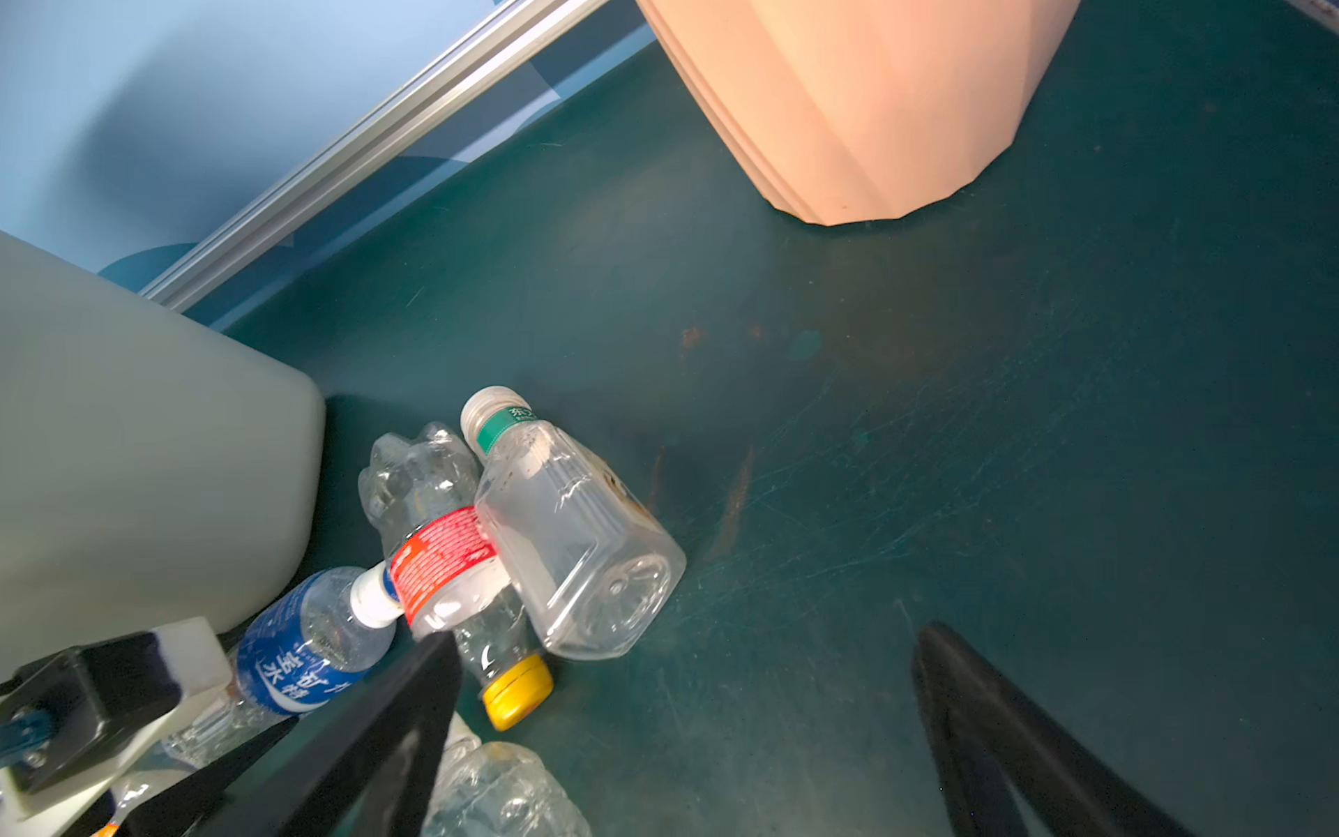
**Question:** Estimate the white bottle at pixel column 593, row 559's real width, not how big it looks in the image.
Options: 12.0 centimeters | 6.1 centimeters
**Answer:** 6.1 centimeters

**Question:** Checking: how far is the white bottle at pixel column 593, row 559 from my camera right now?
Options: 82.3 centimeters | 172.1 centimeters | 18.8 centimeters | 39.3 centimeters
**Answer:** 18.8 centimeters

